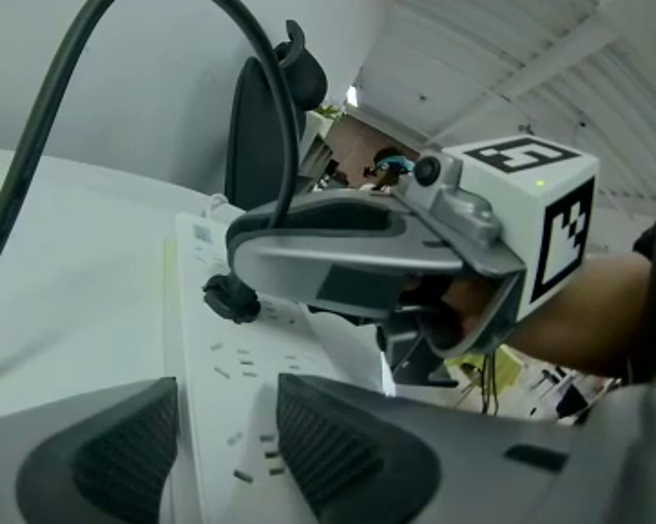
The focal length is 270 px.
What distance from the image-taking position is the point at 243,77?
1.518ft

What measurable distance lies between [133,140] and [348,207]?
48.2 centimetres

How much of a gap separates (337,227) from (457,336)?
90 millimetres

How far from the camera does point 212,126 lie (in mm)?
629

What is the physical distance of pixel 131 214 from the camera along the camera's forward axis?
20.7cm

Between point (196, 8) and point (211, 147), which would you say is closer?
point (196, 8)

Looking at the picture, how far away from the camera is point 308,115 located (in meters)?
1.172

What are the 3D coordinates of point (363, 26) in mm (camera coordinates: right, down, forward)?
(324, -1431, 1431)

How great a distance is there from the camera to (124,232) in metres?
0.181

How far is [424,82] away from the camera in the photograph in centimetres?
339.4

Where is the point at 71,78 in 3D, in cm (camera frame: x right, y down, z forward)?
(-33.4, -26.2, 21.8)

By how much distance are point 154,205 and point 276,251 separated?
215 mm

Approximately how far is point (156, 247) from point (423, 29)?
341.0cm

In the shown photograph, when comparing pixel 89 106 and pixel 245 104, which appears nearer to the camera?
pixel 89 106

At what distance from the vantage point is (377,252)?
12.1 centimetres

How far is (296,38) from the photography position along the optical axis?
534mm
